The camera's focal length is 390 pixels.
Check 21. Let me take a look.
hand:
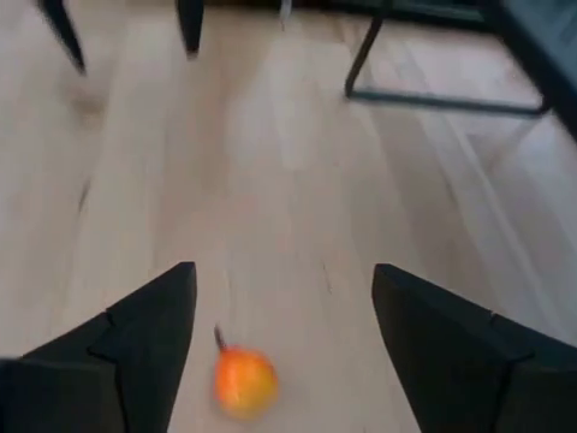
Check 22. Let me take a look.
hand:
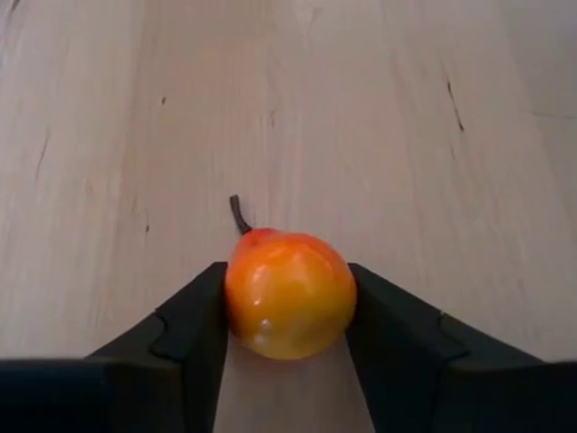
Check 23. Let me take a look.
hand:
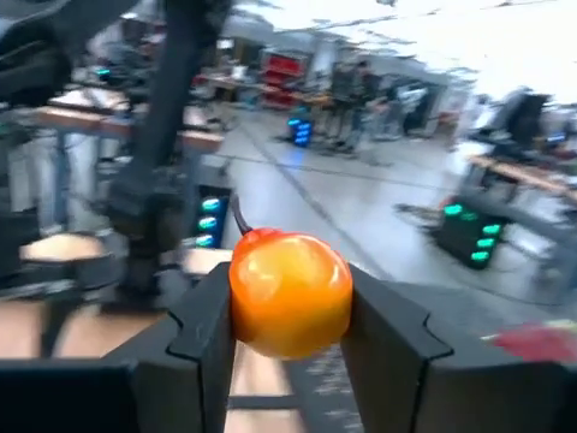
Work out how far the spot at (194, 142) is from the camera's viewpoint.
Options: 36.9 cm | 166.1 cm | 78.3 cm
166.1 cm
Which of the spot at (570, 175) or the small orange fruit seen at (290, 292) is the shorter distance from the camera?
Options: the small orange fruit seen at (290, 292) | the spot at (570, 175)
the small orange fruit seen at (290, 292)
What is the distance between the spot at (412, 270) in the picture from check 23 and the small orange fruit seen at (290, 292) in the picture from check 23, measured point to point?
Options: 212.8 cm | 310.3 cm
310.3 cm
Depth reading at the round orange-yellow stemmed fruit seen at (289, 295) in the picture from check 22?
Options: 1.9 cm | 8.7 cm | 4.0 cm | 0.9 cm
8.7 cm
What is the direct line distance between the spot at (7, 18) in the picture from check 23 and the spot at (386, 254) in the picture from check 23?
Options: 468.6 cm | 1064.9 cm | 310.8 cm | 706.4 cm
310.8 cm
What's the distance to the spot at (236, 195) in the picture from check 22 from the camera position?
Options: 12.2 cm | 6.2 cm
12.2 cm
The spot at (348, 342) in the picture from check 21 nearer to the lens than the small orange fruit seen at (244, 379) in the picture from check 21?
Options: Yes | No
No
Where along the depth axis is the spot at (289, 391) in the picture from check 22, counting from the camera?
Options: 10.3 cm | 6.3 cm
10.3 cm
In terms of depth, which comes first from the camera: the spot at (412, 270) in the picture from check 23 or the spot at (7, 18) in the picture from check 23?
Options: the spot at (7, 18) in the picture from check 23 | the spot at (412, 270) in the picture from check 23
the spot at (7, 18) in the picture from check 23
